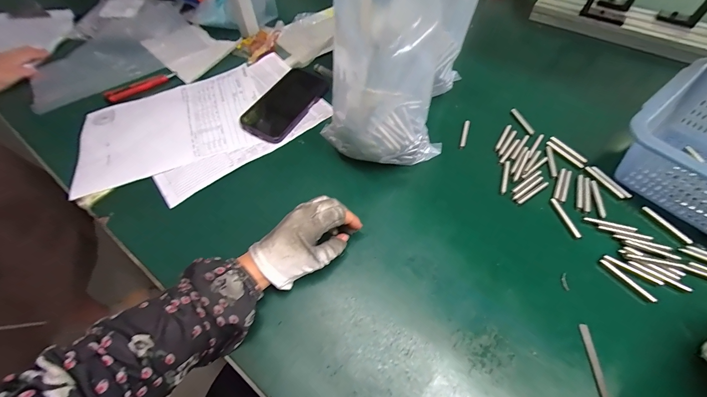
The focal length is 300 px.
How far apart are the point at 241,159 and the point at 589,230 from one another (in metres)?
0.486

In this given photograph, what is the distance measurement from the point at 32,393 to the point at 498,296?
0.410 metres

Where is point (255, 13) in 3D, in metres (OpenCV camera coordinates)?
(-0.214, -0.405, 0.651)

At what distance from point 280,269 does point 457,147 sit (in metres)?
0.316

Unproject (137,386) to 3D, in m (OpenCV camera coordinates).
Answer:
(-0.179, 0.156, 0.246)

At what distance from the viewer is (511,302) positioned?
12.83 inches

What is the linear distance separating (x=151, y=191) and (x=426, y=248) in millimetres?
392

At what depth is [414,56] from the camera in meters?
0.287

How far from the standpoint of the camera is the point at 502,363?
294 millimetres

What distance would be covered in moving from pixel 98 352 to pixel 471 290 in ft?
1.150

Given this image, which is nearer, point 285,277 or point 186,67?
point 285,277

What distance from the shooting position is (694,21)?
1.854 ft

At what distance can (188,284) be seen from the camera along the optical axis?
0.951 ft

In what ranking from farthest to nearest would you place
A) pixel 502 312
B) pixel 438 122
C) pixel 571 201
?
pixel 438 122
pixel 571 201
pixel 502 312

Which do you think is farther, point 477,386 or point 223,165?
point 223,165

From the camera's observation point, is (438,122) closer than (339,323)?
No

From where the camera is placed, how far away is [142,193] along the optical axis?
0.428m

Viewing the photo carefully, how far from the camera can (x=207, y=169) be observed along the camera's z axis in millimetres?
442

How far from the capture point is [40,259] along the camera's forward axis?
1.838 ft

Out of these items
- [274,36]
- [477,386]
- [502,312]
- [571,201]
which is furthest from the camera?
[274,36]

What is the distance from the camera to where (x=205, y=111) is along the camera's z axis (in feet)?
1.676

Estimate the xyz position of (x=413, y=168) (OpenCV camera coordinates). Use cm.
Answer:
(8.8, -4.4, 43.7)

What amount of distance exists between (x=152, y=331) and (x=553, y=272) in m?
0.417
